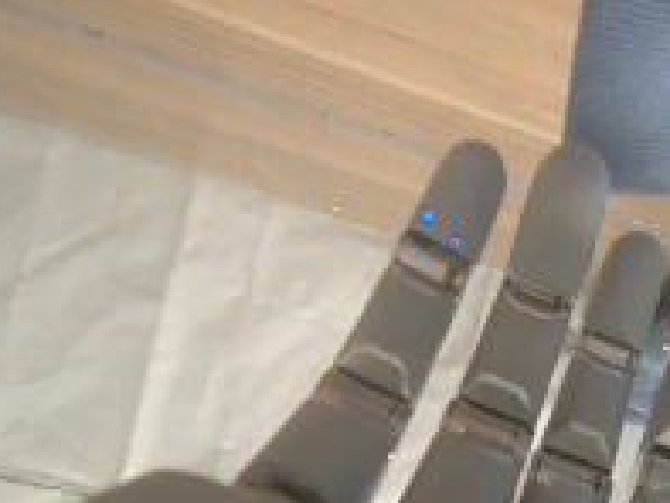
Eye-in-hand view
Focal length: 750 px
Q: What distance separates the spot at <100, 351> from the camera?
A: I'd estimate 69.4cm.
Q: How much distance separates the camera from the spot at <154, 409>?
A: Depth: 68.3cm.
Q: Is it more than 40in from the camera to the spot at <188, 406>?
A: No.
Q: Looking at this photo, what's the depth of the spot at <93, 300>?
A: 69.9cm from the camera.
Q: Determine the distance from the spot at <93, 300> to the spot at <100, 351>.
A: Close to 3.7cm.
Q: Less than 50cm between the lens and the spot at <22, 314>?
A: No.
